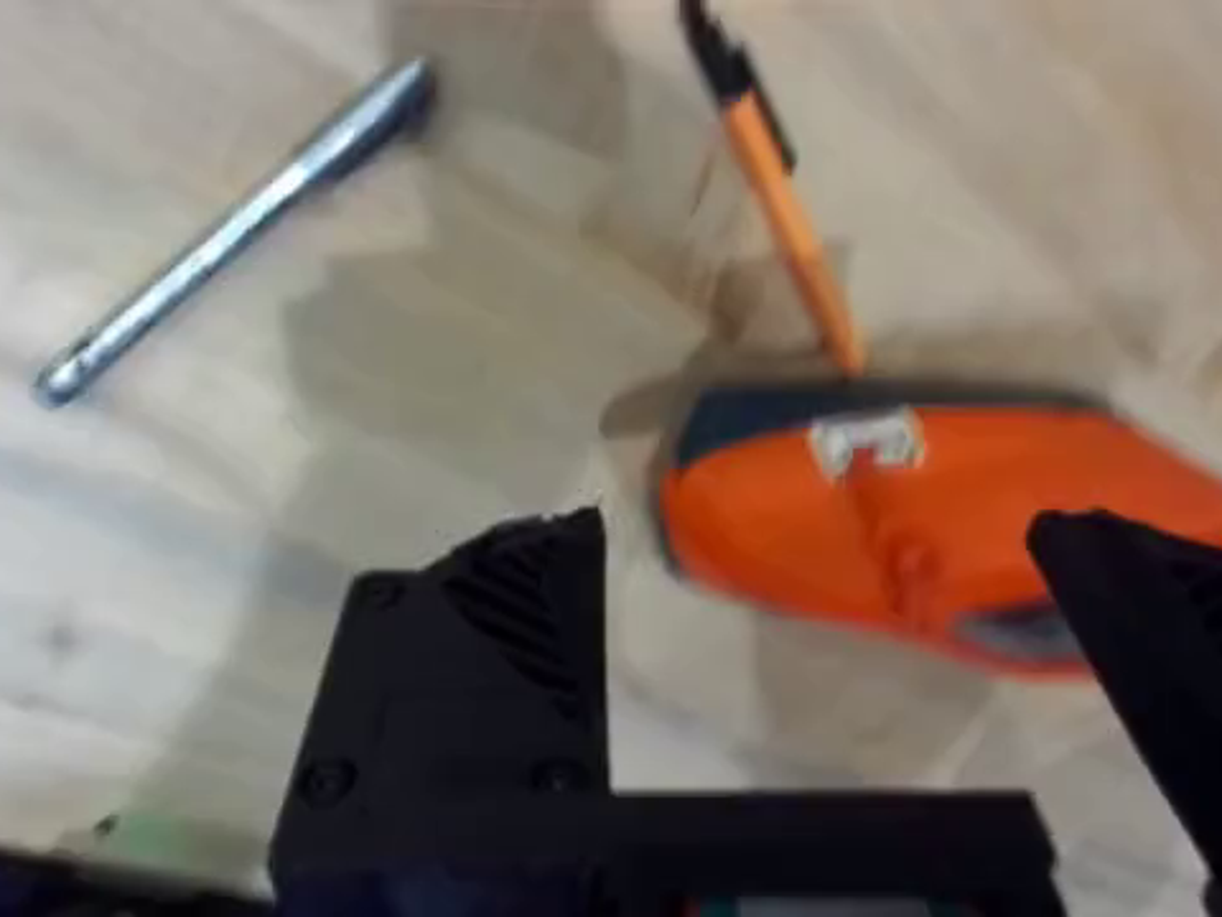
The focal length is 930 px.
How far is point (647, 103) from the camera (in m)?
0.288
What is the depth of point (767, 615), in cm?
39.8
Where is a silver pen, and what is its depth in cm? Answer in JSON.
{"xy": [225, 235], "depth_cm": 26.1}
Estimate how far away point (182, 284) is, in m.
0.262
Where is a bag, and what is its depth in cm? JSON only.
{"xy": [925, 513], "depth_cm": 30.0}
